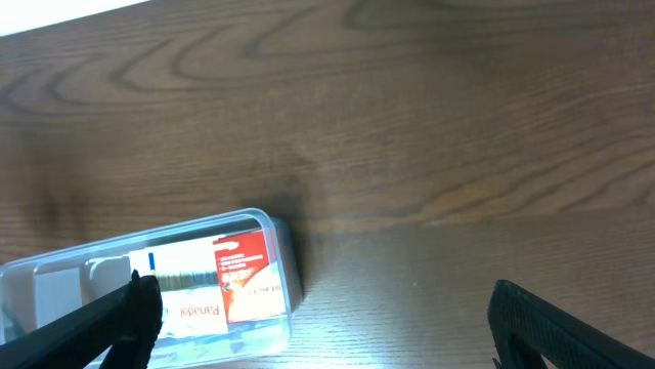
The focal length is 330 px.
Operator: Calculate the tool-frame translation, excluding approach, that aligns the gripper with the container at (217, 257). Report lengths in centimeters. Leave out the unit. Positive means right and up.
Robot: -11.3, -14.3
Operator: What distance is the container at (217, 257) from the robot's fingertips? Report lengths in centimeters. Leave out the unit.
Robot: 27.8
